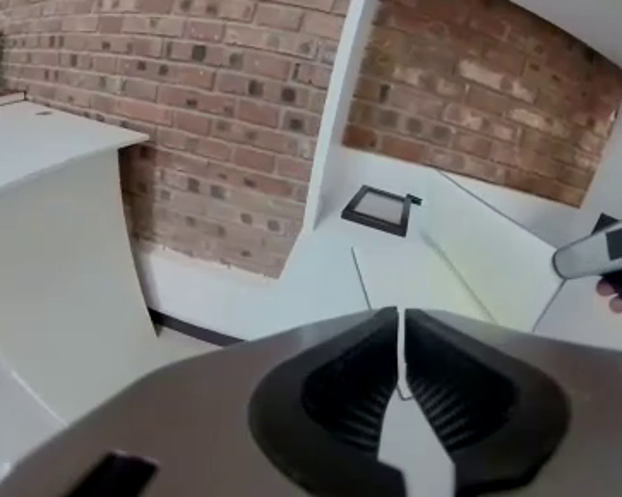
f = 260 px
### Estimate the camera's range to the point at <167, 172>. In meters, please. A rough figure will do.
I'd estimate 0.76 meters.

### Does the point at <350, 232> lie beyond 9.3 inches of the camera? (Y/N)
Y

